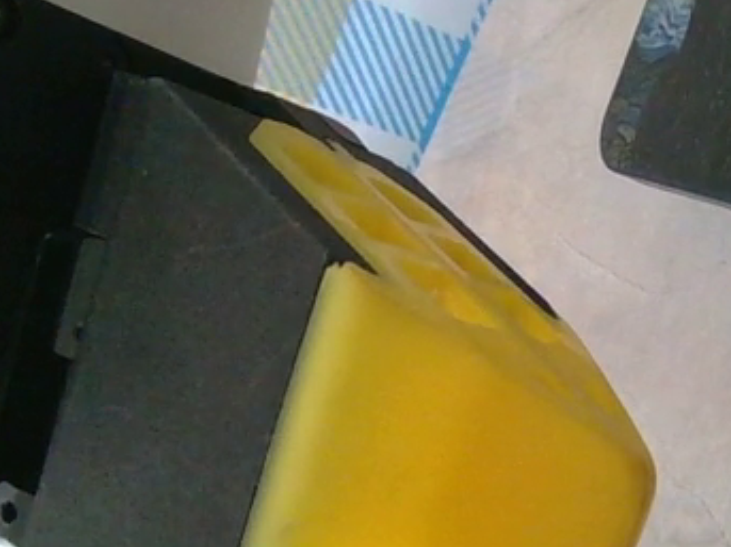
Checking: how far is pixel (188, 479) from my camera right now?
8.6 cm
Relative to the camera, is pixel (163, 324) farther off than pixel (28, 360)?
no
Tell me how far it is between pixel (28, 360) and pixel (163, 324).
3.3 cm
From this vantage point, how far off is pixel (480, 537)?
8.0 cm
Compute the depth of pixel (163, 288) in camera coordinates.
9.1 cm
